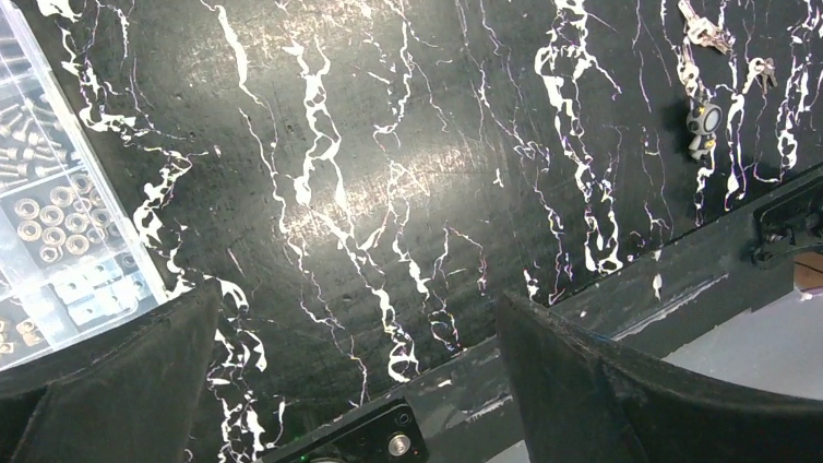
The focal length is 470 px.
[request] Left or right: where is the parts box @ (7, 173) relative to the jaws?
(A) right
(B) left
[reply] (B) left
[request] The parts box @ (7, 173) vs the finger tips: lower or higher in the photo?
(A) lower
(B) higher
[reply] (B) higher
